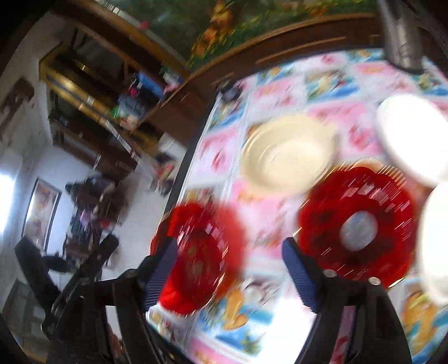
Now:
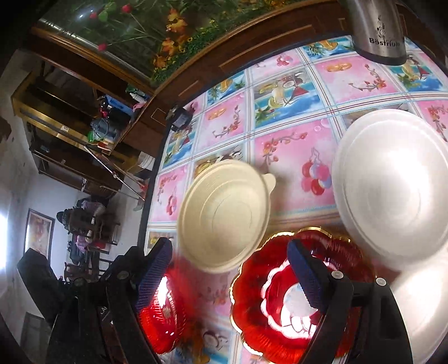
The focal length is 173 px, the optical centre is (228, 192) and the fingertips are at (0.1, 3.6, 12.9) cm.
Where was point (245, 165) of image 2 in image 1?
[307, 121]
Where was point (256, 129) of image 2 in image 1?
[308, 104]
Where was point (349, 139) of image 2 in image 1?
[386, 107]
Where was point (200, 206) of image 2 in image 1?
[260, 152]
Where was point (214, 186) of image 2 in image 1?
[275, 137]
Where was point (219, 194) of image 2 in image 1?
[279, 143]
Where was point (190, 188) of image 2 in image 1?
[249, 139]
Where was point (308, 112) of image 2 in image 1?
[351, 97]
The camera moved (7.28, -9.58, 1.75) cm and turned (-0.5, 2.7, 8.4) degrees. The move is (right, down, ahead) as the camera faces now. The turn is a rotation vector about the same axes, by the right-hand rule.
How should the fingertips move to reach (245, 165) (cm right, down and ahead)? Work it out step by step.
In image 1: (307, 121)
Lens distortion: too large to triangulate
Estimated depth ~ 20.7 cm
Right of the camera ~ 2.0 cm
Down from the camera ~ -3.4 cm
From the fingertips = (right, down, depth) - fingertips = (2.0, -3.4, 20.7) - (0.1, 3.6, 12.9) = (1.9, -7.0, 7.8) cm
Between the fingers? no
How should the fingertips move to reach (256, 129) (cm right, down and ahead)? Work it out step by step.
In image 1: (308, 104)
Lens distortion: too large to triangulate
Estimated depth ~ 27.6 cm
Right of the camera ~ 4.7 cm
Down from the camera ~ -10.7 cm
From the fingertips = (right, down, depth) - fingertips = (4.7, -10.7, 27.6) - (0.1, 3.6, 12.9) = (4.6, -14.3, 14.7) cm
Between the fingers? no
